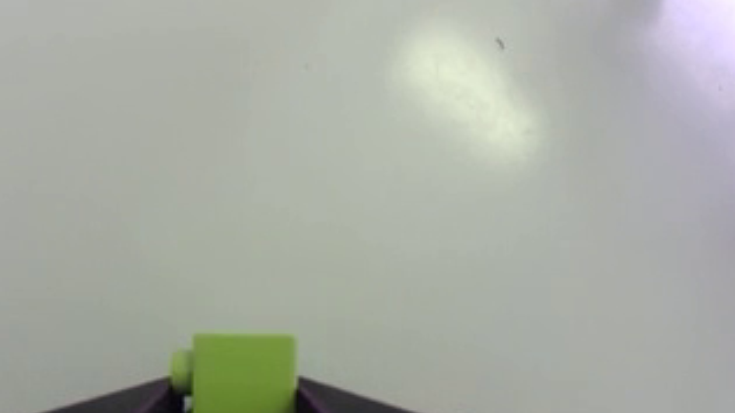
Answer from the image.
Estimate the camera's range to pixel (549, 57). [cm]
19.7 centimeters
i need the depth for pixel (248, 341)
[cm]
9.6 centimeters
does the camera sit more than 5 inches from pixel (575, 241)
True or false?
true
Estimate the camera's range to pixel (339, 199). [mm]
161 millimeters
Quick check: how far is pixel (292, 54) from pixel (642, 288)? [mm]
149 millimeters
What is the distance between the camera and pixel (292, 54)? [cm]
17.4 centimeters
